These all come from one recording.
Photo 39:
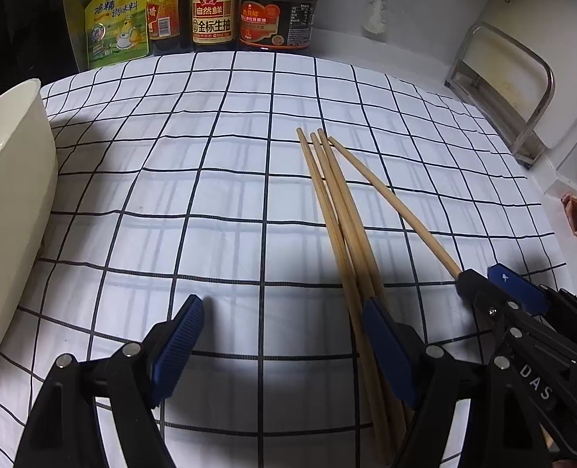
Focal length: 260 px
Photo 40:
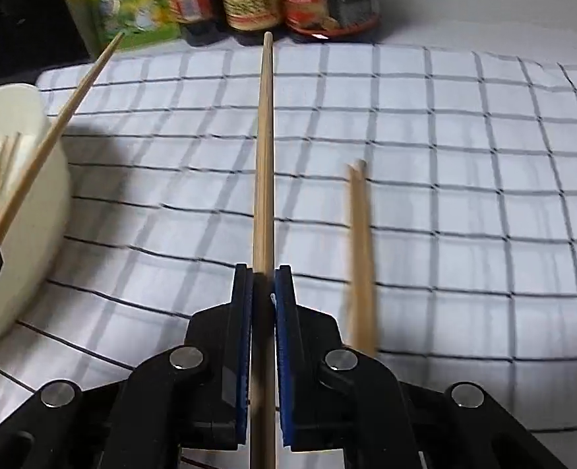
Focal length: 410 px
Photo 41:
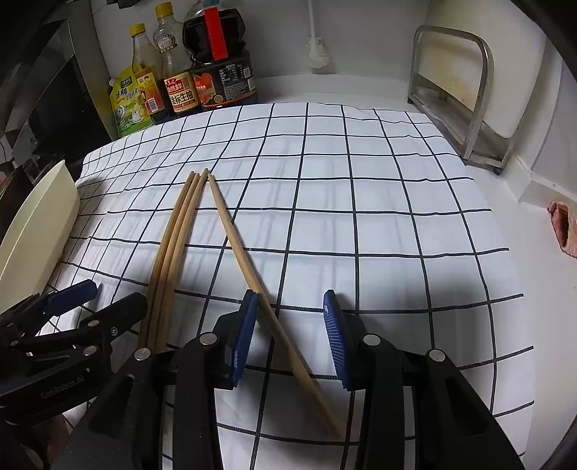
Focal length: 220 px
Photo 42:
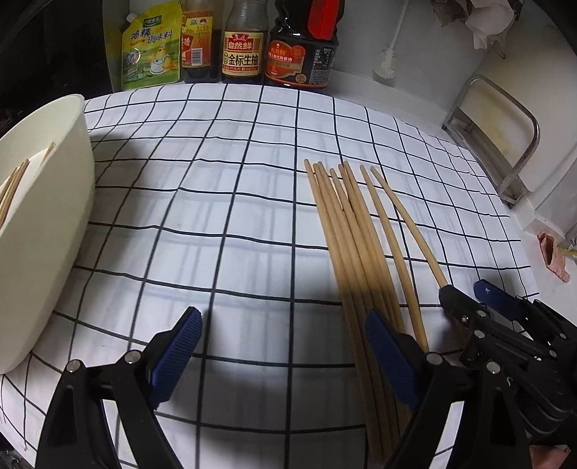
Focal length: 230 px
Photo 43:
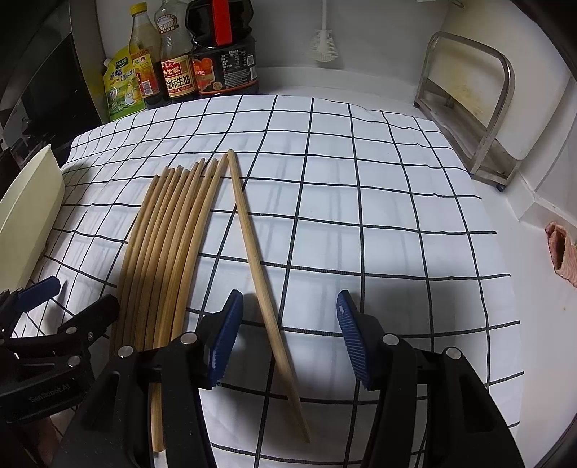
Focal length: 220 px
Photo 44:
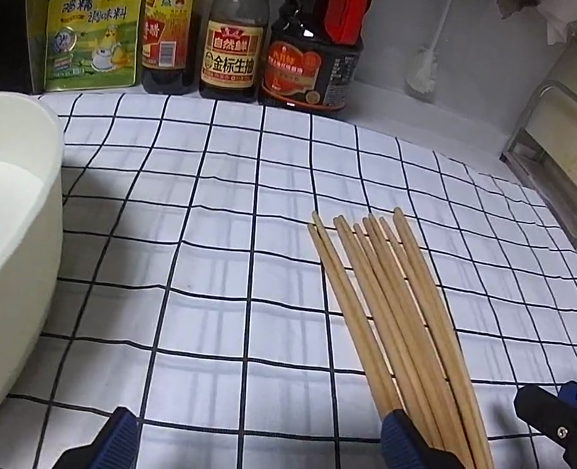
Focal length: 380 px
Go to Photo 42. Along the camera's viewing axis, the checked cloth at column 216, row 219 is 16.0 centimeters out.
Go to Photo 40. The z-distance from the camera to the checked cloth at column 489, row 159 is 26.5 centimeters.
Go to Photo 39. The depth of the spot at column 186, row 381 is 10.0 centimeters.
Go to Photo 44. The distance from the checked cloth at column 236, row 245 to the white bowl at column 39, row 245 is 13.3 centimeters.
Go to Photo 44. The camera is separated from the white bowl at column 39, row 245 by 13.1 centimeters.
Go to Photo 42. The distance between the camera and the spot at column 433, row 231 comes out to 19.4 centimeters.
